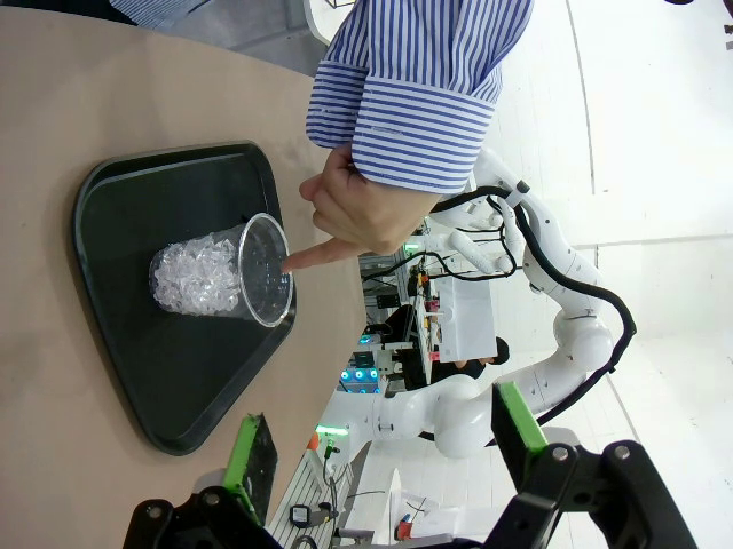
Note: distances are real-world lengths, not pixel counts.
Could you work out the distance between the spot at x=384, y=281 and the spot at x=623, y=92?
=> roughly 307 centimeters
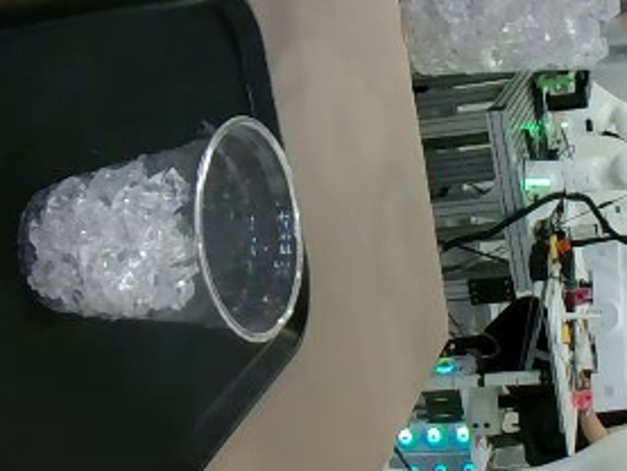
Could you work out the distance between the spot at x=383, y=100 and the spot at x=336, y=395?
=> roughly 34 centimeters
